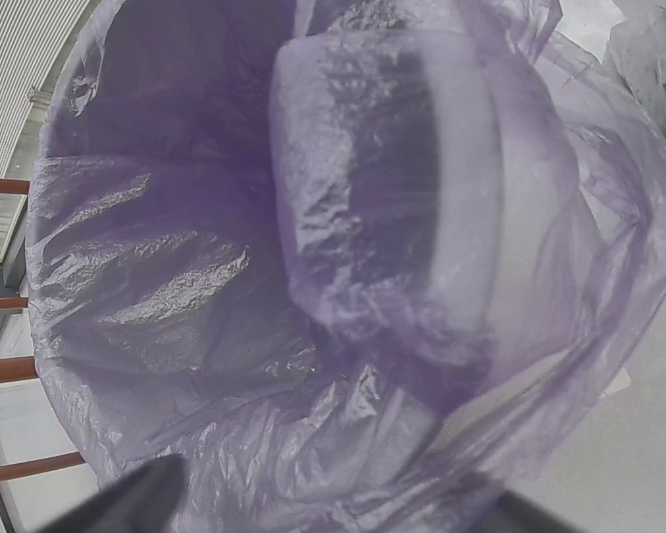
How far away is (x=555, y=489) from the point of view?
0.740 ft

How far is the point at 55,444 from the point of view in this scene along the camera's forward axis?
747 mm

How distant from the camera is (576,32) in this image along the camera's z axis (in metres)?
0.23

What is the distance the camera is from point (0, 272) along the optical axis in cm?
82.2

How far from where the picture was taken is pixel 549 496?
0.23 m
